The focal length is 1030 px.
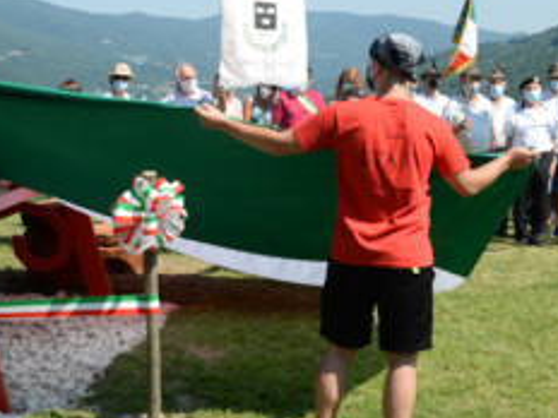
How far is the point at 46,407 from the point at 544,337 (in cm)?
326

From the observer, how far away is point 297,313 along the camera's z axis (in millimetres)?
7391

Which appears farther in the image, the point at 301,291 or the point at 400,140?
the point at 301,291

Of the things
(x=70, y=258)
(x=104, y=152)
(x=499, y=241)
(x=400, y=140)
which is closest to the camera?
(x=400, y=140)

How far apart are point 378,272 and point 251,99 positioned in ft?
24.4

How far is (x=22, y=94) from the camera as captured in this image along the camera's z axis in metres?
4.95

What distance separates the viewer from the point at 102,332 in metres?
6.86

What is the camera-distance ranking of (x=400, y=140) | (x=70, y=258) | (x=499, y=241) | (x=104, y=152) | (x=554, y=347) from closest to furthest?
1. (x=400, y=140)
2. (x=104, y=152)
3. (x=554, y=347)
4. (x=70, y=258)
5. (x=499, y=241)

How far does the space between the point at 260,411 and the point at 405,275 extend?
4.79 ft

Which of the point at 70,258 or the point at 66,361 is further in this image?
the point at 70,258

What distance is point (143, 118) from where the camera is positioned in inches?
202

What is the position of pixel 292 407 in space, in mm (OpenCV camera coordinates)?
(71, 1018, 5369)

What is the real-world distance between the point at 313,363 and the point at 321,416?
166cm

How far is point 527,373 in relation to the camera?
597 centimetres

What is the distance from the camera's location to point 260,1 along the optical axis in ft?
32.1

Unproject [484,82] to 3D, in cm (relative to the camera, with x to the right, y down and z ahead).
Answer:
(243, -149, 1202)

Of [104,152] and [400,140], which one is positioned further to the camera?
[104,152]

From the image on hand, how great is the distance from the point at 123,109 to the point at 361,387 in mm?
1986

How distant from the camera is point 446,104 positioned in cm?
1154

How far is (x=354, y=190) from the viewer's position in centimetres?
422

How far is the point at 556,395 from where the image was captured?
5.59 metres

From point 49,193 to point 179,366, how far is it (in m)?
1.33

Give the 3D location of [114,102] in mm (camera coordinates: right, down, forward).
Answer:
(-795, -520, 4985)
